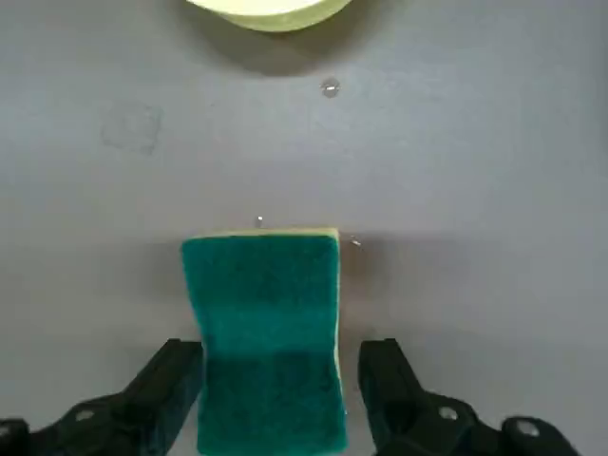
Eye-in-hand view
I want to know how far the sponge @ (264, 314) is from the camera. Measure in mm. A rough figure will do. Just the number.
159
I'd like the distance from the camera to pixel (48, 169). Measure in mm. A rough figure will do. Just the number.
189
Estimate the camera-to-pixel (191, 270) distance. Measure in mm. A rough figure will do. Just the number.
158
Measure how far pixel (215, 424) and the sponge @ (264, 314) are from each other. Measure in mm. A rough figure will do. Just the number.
55
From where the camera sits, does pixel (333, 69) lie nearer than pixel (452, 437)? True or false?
false
